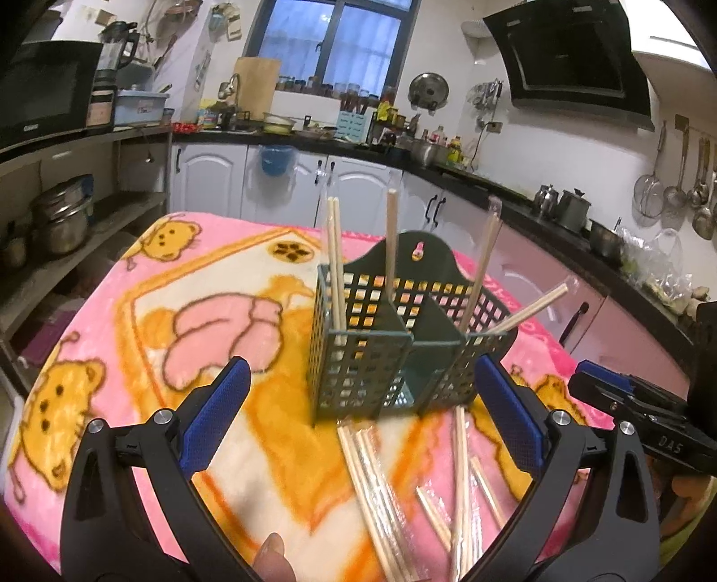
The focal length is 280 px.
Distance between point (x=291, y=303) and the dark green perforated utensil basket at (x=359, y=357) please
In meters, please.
About 0.204 m
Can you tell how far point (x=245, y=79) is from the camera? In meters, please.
About 1.299 m
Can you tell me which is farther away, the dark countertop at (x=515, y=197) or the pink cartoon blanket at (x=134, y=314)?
The dark countertop
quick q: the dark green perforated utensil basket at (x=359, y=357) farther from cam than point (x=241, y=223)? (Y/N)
N
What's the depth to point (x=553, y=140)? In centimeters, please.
About 97.4 cm
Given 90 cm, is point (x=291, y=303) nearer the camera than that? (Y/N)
Y
